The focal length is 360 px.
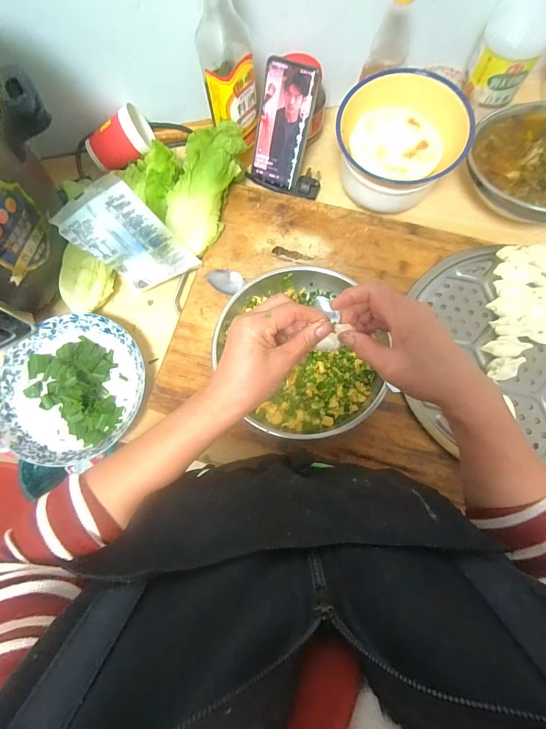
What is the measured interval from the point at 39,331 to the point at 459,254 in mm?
601

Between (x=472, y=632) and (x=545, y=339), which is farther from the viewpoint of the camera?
(x=545, y=339)

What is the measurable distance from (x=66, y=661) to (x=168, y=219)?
1.605ft

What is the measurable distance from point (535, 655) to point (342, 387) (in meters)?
0.30

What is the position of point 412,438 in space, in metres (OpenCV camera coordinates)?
(0.174, 0.091, 0.452)

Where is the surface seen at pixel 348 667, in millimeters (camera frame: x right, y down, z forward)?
(30, 121, 145)

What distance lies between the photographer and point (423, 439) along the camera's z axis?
1.481 ft

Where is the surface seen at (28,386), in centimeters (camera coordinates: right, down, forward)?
(-34.1, 3.1, 50.7)

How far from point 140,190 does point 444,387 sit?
483 mm

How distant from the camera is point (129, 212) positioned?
0.45 meters

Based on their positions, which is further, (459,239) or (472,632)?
(459,239)

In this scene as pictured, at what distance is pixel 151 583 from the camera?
205mm

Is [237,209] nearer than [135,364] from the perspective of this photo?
No

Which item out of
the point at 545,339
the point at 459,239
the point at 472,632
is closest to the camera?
the point at 472,632

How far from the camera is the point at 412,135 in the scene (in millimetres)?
506

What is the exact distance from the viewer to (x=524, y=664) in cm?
16.1

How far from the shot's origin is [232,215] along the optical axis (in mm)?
551

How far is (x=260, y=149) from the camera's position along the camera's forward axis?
1.835 feet

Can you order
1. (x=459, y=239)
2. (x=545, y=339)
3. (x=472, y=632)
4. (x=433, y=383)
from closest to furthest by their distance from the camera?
(x=472, y=632) → (x=433, y=383) → (x=545, y=339) → (x=459, y=239)

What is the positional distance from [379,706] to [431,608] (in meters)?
0.06

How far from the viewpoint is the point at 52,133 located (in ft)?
1.87

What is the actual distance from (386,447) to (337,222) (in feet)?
1.10

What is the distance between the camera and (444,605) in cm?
18.0
